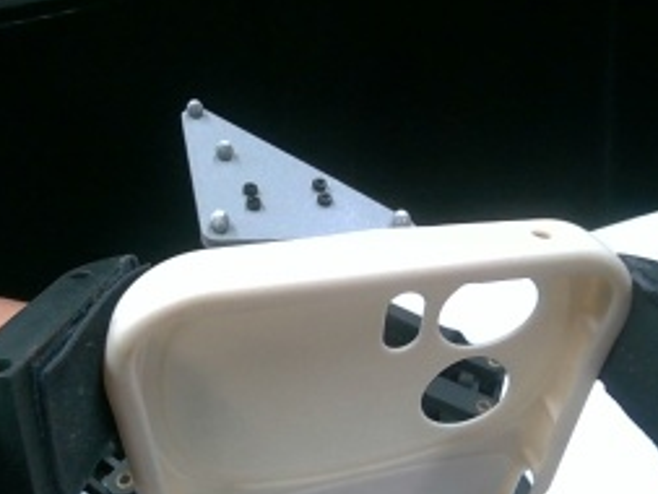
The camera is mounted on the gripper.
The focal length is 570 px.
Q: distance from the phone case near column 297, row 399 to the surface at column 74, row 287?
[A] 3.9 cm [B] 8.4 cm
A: [A] 3.9 cm
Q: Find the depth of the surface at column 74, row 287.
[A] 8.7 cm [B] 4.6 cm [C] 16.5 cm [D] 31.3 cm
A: [A] 8.7 cm
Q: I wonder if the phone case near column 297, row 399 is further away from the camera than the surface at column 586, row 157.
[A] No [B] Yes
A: [A] No
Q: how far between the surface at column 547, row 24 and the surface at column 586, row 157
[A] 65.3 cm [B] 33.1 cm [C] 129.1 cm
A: [B] 33.1 cm
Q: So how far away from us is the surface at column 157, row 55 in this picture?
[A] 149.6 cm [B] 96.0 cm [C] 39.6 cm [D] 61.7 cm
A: [B] 96.0 cm
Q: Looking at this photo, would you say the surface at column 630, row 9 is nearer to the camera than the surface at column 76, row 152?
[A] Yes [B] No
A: [B] No
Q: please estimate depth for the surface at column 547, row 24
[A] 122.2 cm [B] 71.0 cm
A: [A] 122.2 cm
